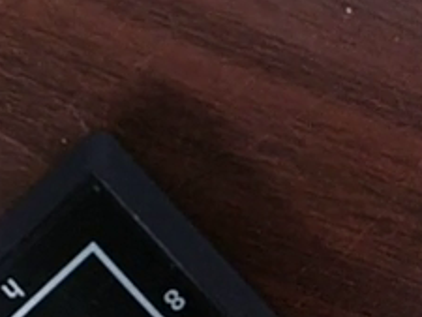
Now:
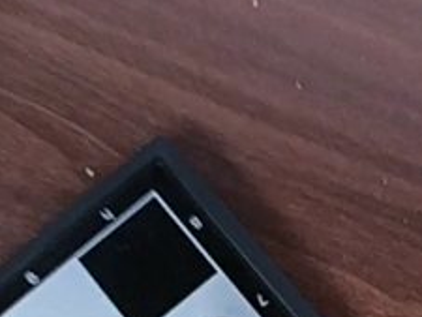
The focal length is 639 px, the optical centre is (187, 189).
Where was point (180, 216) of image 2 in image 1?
[145, 289]
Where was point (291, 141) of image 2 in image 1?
[338, 115]
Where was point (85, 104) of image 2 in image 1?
out of view
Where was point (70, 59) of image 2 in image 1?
out of view
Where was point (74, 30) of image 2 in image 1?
out of view
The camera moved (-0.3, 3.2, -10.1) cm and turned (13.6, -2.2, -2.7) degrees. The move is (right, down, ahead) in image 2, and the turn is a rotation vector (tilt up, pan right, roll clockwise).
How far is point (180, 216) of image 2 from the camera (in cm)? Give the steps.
Same point in image 1: (145, 289)
Lens distortion: small
With the camera's turn undone = (145, 289) rotated by (-13.6, 2.2, 2.7) degrees = (159, 451)
Parallax in y = 451 - 216 = 235 px
Pixels from centre = 451 - 189 = 262 px
Depth = (focal length × move down - pixels from centre × move ahead) / parallax = (639 × 3.2 - 262 × (-10.1)) / 235 = (2044.8 - (-2646.2)) / 235 = 4691 / 235 = 20.0 cm
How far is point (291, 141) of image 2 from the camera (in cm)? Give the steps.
Same point in image 1: (338, 115)
Lens distortion: small
With the camera's turn undone = (338, 115) rotated by (-13.6, 2.2, 2.7) degrees = (364, 275)
Parallax in y = 275 - 141 = 134 px
Pixels from centre = 275 - 189 = 86 px
Depth = (focal length × move down - pixels from centre × move ahead) / parallax = (639 × 3.2 - 86 × (-10.1)) / 134 = (2044.8 - (-868.6)) / 134 = 2913.4 / 134 = 21.7 cm
